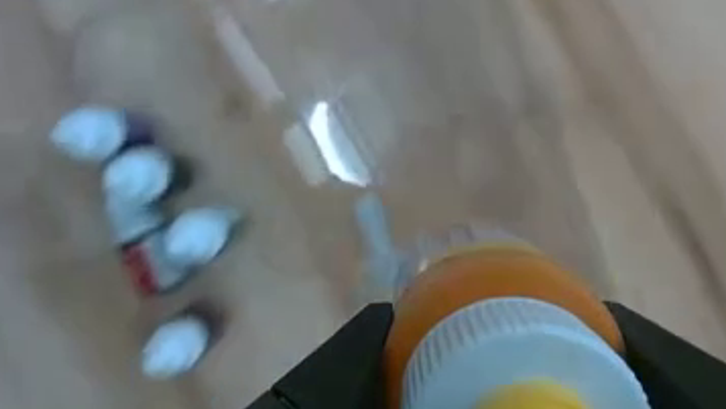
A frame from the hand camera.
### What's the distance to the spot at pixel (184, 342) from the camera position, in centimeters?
23.8cm

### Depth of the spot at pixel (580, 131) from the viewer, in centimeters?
26.1cm

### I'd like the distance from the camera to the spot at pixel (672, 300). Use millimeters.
262mm

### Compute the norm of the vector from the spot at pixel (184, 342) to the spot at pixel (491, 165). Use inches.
5.2in

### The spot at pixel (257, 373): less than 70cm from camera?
yes

